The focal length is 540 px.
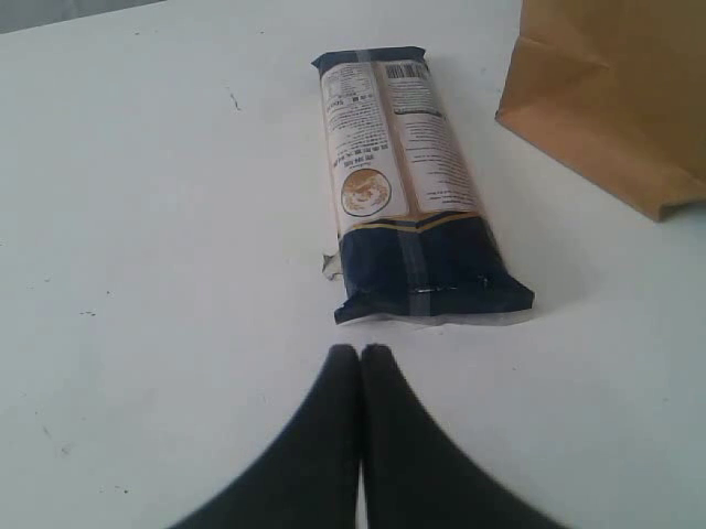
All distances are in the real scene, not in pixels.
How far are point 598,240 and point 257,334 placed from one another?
0.20 m

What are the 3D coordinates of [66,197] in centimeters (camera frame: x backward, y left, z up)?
(-37.4, 19.5, 2.9)

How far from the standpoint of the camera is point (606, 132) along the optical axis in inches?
13.13

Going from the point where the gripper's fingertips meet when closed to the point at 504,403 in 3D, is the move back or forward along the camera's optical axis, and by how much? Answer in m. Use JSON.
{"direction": "forward", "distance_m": 0.124}

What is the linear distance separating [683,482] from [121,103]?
1.516ft

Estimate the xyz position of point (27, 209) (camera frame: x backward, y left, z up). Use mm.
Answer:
(-367, 218, 20)

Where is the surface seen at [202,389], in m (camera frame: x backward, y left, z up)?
(-0.259, 0.071, -0.071)

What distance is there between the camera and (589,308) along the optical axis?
27.8 centimetres

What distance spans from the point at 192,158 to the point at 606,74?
278 mm

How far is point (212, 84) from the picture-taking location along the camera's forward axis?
1.571ft

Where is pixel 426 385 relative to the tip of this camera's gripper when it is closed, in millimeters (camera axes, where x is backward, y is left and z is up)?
(-133, -33, -36)

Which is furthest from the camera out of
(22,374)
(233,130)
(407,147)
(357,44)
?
(357,44)

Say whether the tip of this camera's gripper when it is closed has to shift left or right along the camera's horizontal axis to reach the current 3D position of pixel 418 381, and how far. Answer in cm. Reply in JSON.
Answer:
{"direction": "right", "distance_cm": 2.9}

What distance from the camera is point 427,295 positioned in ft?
0.87

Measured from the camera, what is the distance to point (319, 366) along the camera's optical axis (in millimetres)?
264

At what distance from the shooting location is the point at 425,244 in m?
0.28

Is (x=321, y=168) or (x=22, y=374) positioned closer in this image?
(x=22, y=374)

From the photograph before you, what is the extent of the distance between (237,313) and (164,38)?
38.3cm

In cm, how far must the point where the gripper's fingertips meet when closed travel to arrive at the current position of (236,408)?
15.0

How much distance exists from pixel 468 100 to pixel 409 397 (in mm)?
375

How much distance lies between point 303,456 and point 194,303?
0.778 ft

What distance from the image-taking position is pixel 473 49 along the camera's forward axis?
49.7 cm

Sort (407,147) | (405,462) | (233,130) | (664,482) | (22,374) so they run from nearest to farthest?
(405,462), (664,482), (22,374), (407,147), (233,130)

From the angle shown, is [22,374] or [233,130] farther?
[233,130]

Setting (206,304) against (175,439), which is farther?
(206,304)

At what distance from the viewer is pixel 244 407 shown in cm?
25.1

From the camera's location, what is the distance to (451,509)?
62mm
